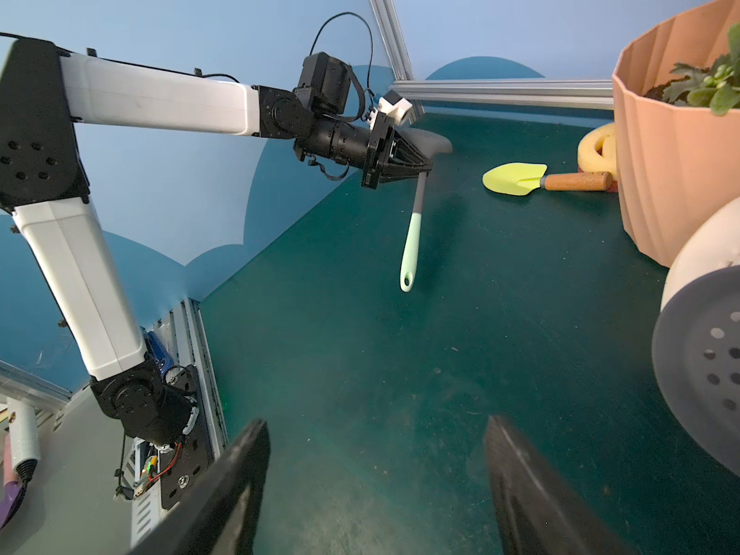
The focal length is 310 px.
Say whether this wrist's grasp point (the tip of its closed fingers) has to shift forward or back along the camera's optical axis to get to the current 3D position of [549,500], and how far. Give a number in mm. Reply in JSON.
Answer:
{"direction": "back", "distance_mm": 27}

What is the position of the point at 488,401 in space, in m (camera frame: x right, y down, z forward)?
(0.123, 0.118, 0.331)

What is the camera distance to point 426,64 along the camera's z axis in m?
0.718

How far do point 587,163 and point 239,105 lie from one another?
0.460m

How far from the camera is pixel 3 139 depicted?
22.6 cm

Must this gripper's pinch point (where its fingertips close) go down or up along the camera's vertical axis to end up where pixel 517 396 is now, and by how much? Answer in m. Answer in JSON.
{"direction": "down", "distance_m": 0.066}

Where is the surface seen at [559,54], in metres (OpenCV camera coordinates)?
(0.308, -0.339, 0.491)

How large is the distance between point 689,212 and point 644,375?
0.141 metres

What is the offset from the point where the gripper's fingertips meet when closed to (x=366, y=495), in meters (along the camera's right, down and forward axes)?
(-0.003, 0.158, 0.227)

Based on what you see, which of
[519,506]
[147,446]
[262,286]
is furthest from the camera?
[262,286]

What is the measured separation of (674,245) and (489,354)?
0.674 ft

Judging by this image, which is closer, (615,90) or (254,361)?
(615,90)

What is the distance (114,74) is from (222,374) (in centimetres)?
40.7

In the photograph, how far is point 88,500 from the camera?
466mm

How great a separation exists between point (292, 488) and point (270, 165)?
580 millimetres

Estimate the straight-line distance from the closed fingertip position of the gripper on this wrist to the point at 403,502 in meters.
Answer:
0.263

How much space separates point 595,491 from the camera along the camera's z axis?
0.852 feet

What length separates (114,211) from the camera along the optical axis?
58.2cm

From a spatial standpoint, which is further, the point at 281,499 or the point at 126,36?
the point at 126,36

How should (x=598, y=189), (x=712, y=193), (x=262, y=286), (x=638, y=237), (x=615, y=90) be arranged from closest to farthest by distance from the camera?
1. (x=712, y=193)
2. (x=615, y=90)
3. (x=638, y=237)
4. (x=598, y=189)
5. (x=262, y=286)

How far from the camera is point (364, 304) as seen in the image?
48.4 cm

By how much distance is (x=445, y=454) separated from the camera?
0.318 metres

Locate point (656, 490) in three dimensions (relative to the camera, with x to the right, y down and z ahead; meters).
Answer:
(0.216, 0.150, 0.246)

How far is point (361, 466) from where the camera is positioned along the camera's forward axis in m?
0.344

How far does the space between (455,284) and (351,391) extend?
7.55 inches

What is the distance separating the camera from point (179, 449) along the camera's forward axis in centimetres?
44.2

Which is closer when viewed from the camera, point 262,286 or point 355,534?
point 355,534
